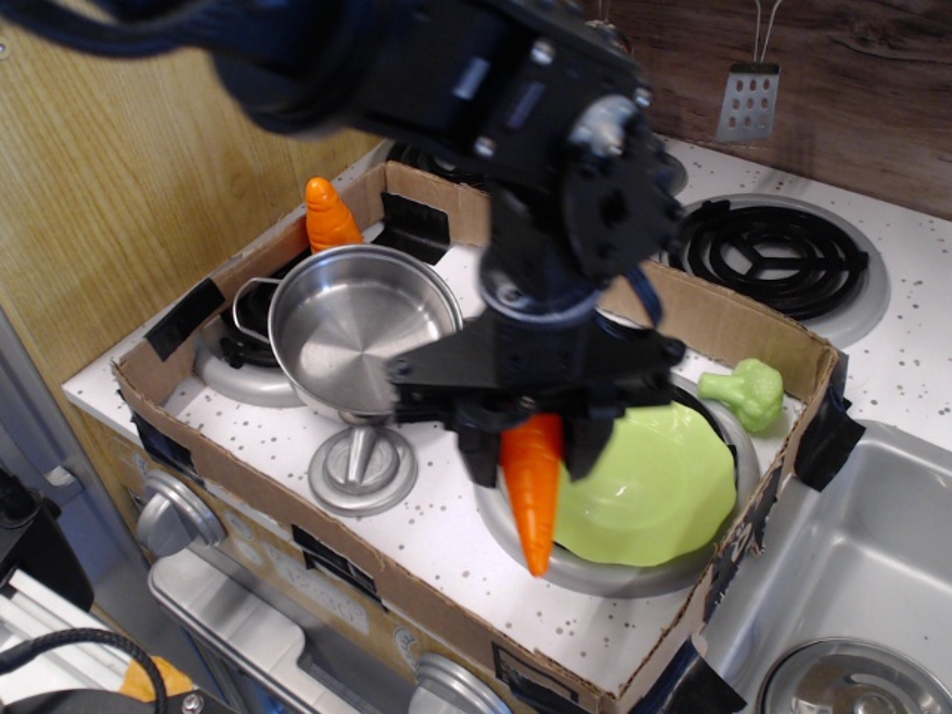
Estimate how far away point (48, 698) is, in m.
0.27
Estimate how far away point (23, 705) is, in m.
0.27
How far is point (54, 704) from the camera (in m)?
0.27
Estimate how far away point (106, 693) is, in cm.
27.4
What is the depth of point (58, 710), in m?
0.27
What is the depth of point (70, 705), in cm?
27.2
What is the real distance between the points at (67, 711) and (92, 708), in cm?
0.8
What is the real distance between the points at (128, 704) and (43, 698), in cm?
2.7
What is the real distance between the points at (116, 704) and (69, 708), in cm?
1.4
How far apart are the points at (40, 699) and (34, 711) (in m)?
0.004
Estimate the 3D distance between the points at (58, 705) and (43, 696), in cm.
0.6
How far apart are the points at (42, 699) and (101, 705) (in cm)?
1.9
